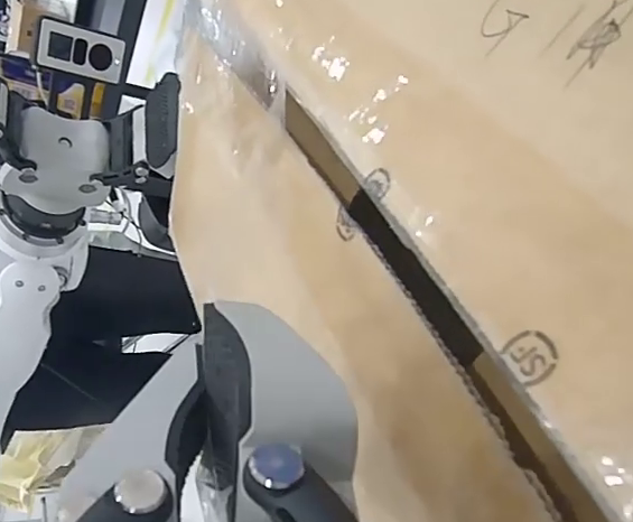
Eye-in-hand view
> Compute the depth difference, point column 494, row 248 minus point column 147, row 428. Give it in cm. Round it. Format: JSON
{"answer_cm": 4}
> Compute the depth difference, point column 70, row 380 minus point column 260, row 501. Give it in cm. Round it. Format: JSON
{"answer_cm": 73}
> Compute the depth difference, point column 468, row 45 minus point column 575, row 34. Give it in cm. Round it. Format: JSON
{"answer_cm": 2}
> Tell me the distance between the camera and point column 167, row 415. Give it in cm. Round it. Format: JSON
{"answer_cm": 10}
> What is the distance between point column 167, row 415 and point column 575, row 34, measured point to point? Give it in cm. Round it. Format: JSON
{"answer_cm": 12}
> If you measured straight from point column 70, row 380 to point column 494, row 248 with a ruler, what would you get? Give it in cm. Round it. Format: JSON
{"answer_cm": 82}
> Between point column 147, row 428 and point column 260, row 501, what's the distance? Give it in cm. Round it. Format: JSON
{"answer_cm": 3}
